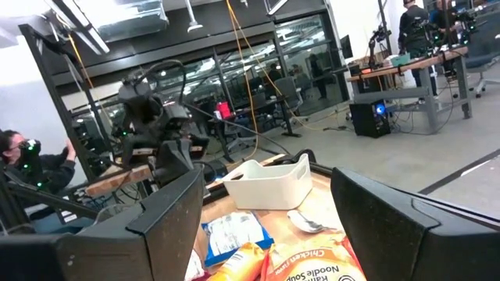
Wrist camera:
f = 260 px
Q1. In the camera image, which side of the white bin at 273,187 is the gripper on: left or right?
A) left B) right
A1. A

Q2. is the gripper left of the yellow food packet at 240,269?
A) Yes B) No
A2. B

Q3. would the white bin at 273,187 travel farther from the camera or closer to it on its way to the yellow food packet?
A) closer B) farther
A3. A

Q4. In image coordinates, must the yellow food packet move up or down to reach the white bin at 273,187?
A) up B) down
A4. A

